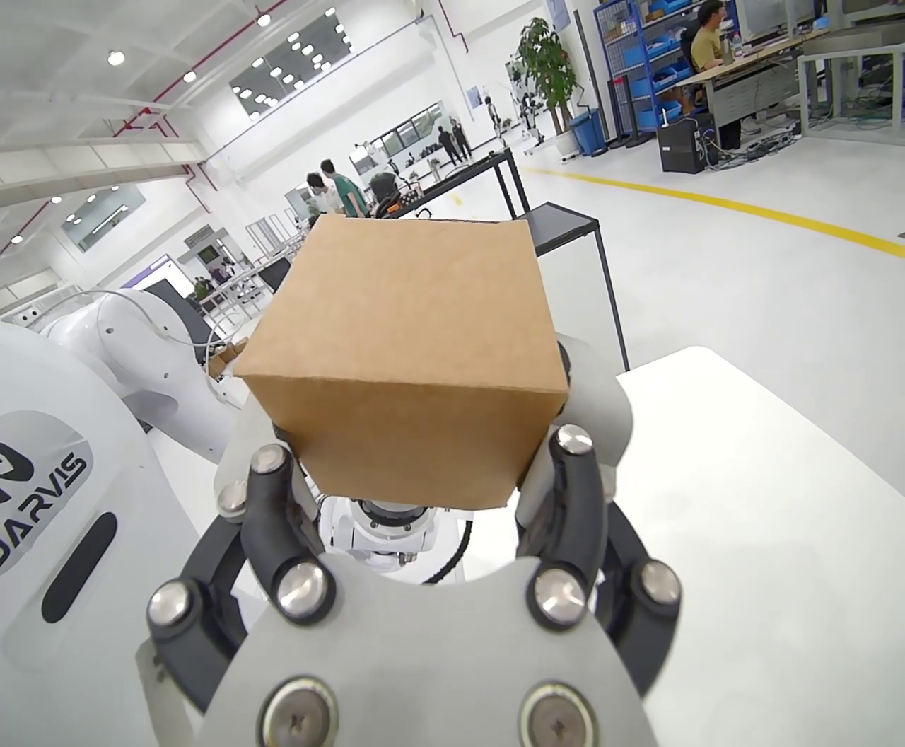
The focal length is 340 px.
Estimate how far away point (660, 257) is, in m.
2.306
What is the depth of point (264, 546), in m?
0.066
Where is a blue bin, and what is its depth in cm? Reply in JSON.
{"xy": [585, 125], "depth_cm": 460.9}
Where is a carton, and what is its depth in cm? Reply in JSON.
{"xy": [404, 354], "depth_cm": 8.5}
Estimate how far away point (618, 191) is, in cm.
365.7
